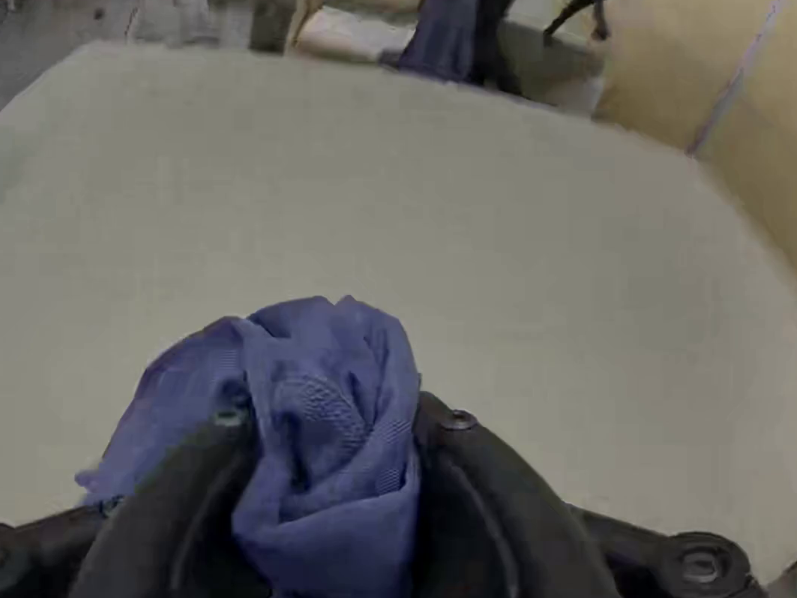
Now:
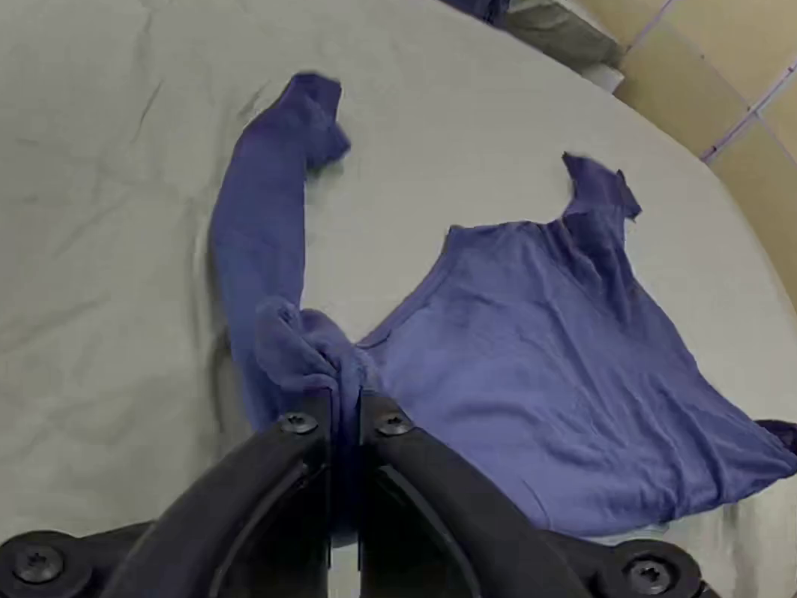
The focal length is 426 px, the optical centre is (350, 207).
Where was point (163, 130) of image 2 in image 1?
[204, 249]
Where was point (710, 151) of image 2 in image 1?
[696, 138]
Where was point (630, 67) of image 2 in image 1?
[612, 71]
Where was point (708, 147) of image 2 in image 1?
[695, 134]
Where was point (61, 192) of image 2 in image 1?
[147, 301]
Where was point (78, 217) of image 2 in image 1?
[162, 316]
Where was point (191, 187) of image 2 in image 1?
[230, 286]
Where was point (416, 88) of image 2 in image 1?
[384, 172]
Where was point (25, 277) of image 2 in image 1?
[137, 357]
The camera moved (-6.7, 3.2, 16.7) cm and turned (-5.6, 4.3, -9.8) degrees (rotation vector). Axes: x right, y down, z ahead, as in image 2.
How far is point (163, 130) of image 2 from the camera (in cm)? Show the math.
Match in image 1: (204, 249)
Lens distortion: too large to triangulate
Depth by eye ~ 33.3 cm
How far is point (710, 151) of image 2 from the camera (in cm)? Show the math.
Match in image 1: (696, 138)
Lens distortion: too large to triangulate
Depth by eye ~ 144.6 cm
